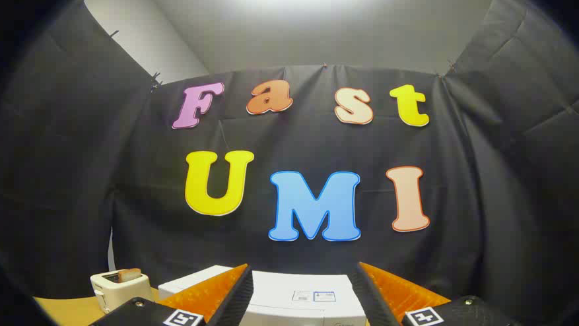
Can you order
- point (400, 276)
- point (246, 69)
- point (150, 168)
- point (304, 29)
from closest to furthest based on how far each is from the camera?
point (400, 276)
point (150, 168)
point (246, 69)
point (304, 29)

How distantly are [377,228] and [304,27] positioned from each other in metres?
2.16

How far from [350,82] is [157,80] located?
50.69 inches

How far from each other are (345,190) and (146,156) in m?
0.99

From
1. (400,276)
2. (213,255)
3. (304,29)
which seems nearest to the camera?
(400,276)

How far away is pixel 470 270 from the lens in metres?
0.50

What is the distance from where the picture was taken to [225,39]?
2014mm

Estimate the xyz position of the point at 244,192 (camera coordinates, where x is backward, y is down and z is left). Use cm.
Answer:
(-83.9, 13.4, 17.9)

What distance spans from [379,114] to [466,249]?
0.78 metres

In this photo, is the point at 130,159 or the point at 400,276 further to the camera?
the point at 130,159

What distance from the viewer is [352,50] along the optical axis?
1920mm

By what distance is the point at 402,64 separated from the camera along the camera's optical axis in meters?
1.90

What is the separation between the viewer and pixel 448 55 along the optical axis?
154.1 cm

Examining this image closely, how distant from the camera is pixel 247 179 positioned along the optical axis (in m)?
0.86

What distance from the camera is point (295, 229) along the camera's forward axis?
2.487 feet

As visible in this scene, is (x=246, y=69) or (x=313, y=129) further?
(x=246, y=69)

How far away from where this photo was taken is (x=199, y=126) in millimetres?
1017

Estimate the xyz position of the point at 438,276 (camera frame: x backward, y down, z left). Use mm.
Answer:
(-563, 482, -563)

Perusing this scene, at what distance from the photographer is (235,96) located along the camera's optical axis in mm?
1079

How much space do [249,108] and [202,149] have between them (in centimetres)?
31.5

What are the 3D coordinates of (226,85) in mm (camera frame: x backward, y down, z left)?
(-1133, -518, 362)

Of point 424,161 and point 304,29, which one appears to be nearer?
point 424,161

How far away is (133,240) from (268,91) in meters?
1.09
